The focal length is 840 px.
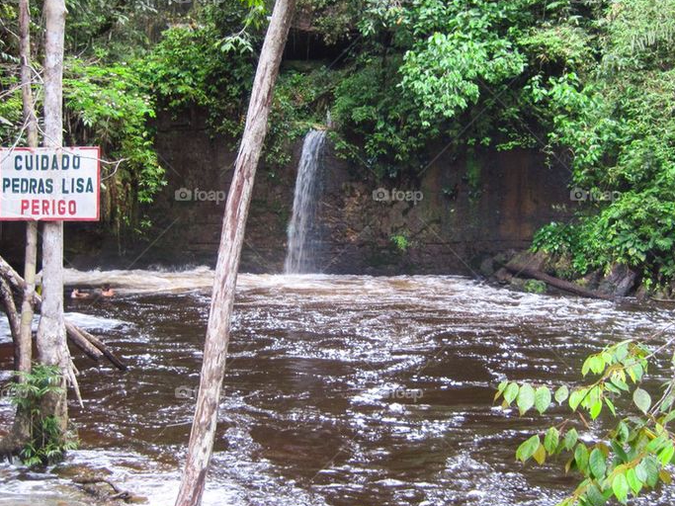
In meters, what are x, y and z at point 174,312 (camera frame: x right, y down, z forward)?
(-2.60, 0.96, 13.55)

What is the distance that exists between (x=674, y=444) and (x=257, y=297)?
12467 mm

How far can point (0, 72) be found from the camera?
901 cm

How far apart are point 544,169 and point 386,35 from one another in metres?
4.50

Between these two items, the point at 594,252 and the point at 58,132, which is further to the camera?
the point at 594,252

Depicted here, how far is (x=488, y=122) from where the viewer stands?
17.1m

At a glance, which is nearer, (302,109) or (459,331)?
(459,331)

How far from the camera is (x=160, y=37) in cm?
2395

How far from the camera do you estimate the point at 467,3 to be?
633 inches

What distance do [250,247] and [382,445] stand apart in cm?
1132

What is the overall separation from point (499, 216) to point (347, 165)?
135 inches

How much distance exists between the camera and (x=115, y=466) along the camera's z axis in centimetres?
663

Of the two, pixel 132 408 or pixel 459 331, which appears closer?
pixel 132 408

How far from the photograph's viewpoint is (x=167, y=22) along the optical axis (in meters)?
23.5

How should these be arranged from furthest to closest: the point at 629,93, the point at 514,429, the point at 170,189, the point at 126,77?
the point at 170,189 > the point at 629,93 > the point at 126,77 > the point at 514,429

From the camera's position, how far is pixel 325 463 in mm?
6882

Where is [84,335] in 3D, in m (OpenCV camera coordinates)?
(-2.68, 0.88, 9.02)

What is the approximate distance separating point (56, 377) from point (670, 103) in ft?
36.9

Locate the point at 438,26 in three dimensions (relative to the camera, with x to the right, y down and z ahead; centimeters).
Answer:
(193, -434, 1597)

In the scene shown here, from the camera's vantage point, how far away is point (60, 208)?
20.9 feet

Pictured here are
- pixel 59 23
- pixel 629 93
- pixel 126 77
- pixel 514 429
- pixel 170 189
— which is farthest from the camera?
pixel 170 189

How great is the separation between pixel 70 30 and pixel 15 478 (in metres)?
11.1

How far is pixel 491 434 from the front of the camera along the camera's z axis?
7590mm
